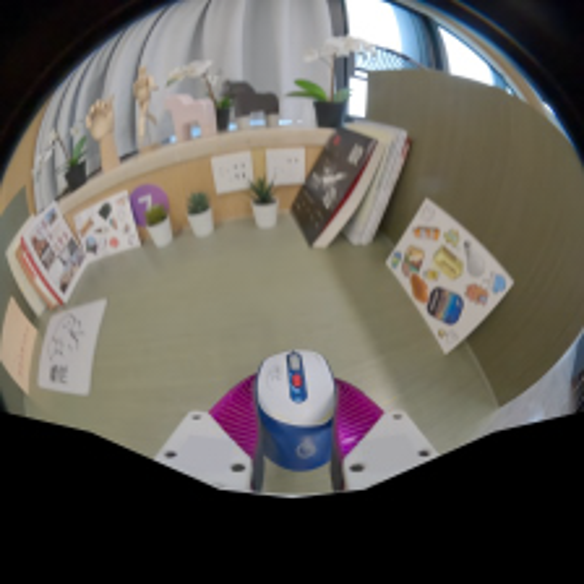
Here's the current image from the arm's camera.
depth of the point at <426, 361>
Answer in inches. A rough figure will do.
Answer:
10
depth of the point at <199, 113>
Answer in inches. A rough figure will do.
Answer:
14
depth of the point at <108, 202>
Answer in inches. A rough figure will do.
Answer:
15
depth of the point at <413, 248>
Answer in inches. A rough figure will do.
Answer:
14
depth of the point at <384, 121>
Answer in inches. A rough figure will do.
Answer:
13
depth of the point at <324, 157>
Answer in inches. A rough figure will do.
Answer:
17
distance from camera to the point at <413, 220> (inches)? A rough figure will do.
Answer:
14
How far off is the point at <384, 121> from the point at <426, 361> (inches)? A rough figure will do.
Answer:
18
